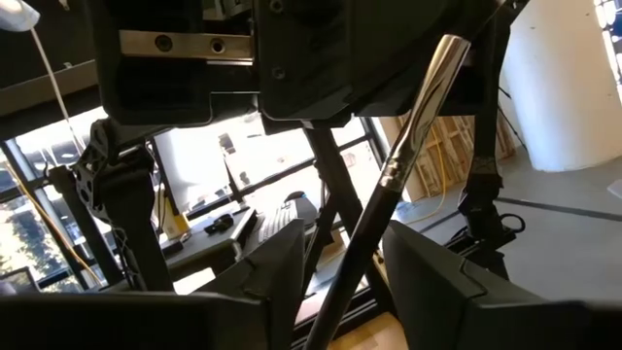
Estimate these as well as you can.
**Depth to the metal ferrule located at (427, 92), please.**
Around 7.9 centimetres.

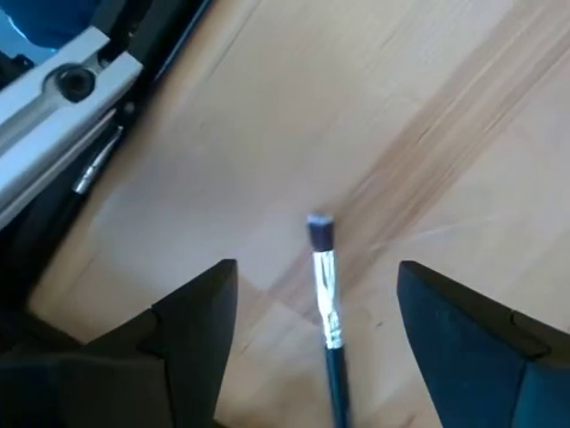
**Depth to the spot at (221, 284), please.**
Around 8.8 centimetres.

